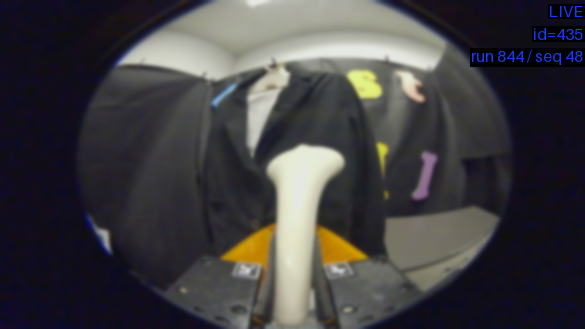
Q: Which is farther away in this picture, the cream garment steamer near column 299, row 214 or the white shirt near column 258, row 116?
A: The white shirt sits farther back.
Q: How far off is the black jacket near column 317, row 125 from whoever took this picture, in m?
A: 0.270 meters, roughly.
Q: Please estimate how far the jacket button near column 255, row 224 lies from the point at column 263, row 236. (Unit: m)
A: About 0.182 meters, straight-line.
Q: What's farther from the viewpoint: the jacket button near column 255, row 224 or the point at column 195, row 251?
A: The point at column 195, row 251 is the farther one.
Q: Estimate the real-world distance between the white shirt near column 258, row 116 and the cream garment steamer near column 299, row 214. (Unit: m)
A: Looks like 0.290 meters.
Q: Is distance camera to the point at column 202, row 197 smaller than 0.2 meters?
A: no
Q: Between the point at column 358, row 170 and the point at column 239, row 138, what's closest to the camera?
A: The point at column 358, row 170 is in front.
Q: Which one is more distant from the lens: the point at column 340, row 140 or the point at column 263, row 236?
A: the point at column 340, row 140
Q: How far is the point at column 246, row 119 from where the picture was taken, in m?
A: Estimated at 0.328 meters.
